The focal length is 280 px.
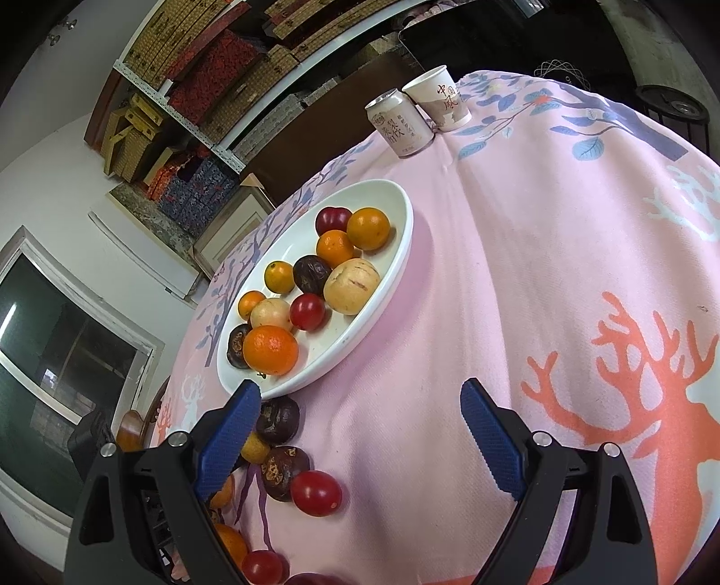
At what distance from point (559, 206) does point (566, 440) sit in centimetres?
13.7

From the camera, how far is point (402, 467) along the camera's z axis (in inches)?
5.05

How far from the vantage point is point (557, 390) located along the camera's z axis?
9.5 cm

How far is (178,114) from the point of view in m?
0.819

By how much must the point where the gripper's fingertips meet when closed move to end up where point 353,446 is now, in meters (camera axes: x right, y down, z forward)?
(-0.006, 0.049, 0.027)

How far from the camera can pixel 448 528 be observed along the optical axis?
91 mm

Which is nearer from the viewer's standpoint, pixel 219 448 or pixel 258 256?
pixel 219 448

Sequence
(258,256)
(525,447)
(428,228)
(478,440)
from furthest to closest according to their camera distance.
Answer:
(258,256)
(428,228)
(478,440)
(525,447)

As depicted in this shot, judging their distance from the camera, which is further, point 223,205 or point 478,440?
point 223,205

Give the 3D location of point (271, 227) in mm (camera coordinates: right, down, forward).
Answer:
(-195, -170, 556)

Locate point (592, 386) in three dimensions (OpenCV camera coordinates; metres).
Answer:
(0.098, 0.034, 0.083)

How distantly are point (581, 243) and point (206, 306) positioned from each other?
674mm

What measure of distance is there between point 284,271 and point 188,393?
0.287 meters

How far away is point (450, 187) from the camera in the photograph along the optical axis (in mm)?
236

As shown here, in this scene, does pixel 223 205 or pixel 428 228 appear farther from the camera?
pixel 223 205

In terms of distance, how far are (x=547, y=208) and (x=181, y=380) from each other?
575mm

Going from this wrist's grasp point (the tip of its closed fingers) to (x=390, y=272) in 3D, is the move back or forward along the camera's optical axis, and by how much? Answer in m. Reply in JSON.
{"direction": "forward", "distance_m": 0.037}

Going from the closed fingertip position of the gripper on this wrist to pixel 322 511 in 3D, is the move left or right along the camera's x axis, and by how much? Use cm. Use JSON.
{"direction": "left", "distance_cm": 2.3}

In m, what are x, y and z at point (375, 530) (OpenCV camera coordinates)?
(0.008, 0.119, 0.113)

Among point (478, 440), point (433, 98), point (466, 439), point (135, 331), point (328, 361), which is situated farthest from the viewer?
point (135, 331)

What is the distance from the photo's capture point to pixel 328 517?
13.4 centimetres

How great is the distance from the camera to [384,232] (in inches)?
8.86

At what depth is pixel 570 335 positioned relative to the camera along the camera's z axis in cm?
10.1

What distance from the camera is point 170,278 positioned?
4.263ft

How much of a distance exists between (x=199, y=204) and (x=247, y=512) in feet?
5.226

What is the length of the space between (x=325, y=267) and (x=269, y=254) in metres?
0.165

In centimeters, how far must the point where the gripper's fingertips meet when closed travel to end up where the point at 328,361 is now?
4.0
